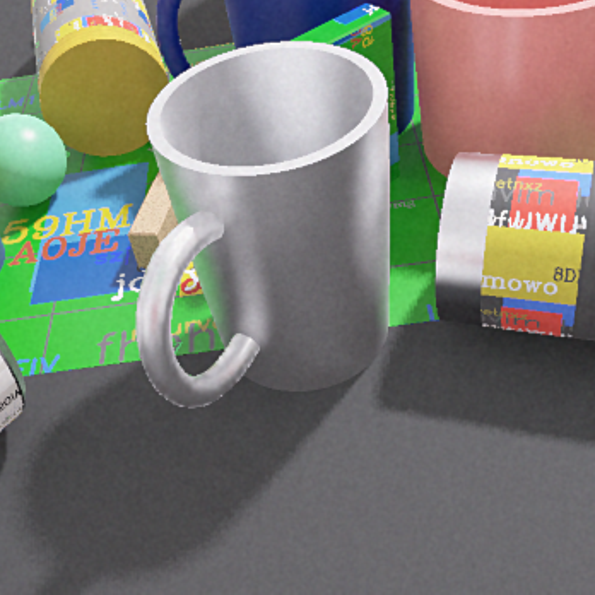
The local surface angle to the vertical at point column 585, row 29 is 1 deg.
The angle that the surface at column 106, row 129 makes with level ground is 90 deg.
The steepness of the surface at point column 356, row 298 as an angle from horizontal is 86 deg.
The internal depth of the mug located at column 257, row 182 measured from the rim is 9.5 centimeters.
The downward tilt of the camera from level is 44 deg.
